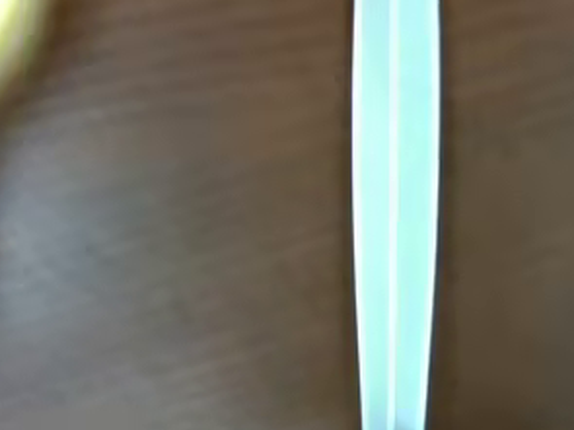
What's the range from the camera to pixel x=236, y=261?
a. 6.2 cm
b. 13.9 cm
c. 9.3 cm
c
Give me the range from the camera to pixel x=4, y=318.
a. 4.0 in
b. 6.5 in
a
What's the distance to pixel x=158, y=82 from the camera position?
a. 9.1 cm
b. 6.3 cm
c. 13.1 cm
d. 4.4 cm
a
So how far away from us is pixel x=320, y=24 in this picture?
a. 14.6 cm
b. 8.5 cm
b
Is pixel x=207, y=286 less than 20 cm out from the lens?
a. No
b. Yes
b
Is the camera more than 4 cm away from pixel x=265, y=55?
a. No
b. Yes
b
